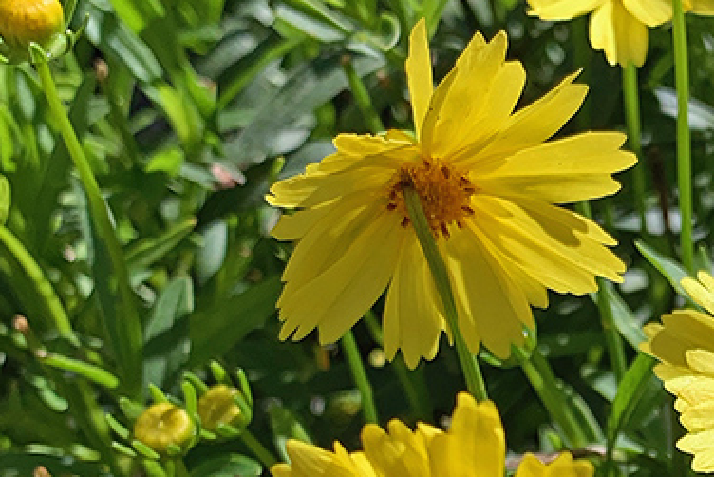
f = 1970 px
1. What depth would a depth sensor at the camera report for the small yellow bud located at [27, 16]? In inches, please. Round it. Just the number.
9
2. Which of the slender flower stem located at [103, 232] and pixel [570, 189] is at the greater distance from the camera?
slender flower stem located at [103, 232]
3. Pixel [485, 249] closer than pixel [206, 324]? Answer yes or no.
yes
4. Roughly how far is the slender flower stem located at [103, 232] from the small yellow bud located at [27, 16] in the actual scene? In inches, please. Round it. Just the number.
1
5. Depth of pixel [635, 0] from the viewer? In inches, please. Round it. Just the number.
10
6. How far apart are pixel [485, 249] and pixel [635, 0] in real space, point to point? In inches, please. Round it. Just the number.
2
